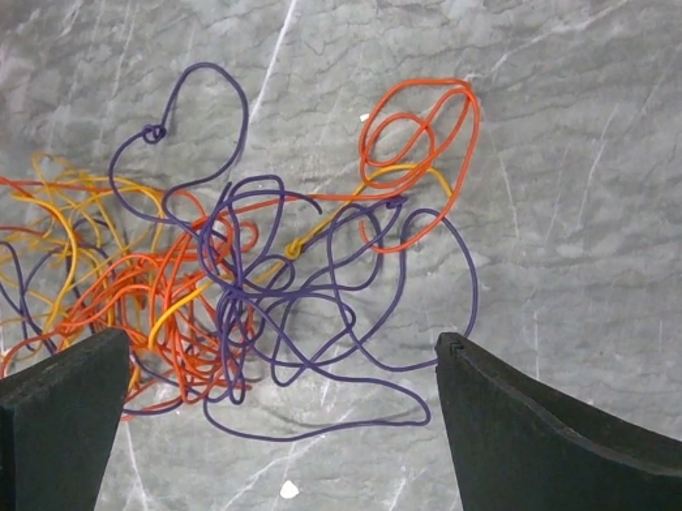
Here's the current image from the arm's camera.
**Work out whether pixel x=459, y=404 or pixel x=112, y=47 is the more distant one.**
pixel x=112, y=47

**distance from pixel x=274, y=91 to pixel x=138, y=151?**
7.6 cm

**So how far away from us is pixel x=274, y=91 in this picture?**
25.6 cm

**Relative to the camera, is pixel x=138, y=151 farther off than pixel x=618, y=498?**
yes

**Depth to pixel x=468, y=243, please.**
24.4 cm

